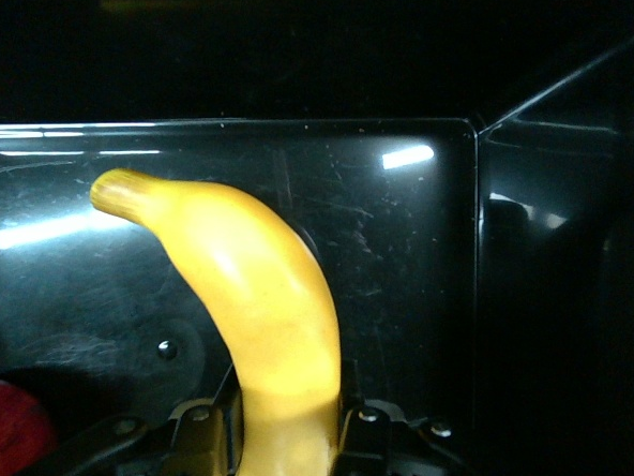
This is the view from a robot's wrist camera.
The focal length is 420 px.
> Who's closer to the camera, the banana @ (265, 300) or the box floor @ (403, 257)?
The banana.
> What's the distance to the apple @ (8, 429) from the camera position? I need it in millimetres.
Approximately 162 millimetres.
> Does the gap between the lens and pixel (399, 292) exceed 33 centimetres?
No.
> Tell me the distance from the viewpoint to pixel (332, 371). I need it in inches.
Approximately 5.2 inches.
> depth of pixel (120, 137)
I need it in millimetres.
Approximately 193 millimetres.
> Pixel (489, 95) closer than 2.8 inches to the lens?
No.
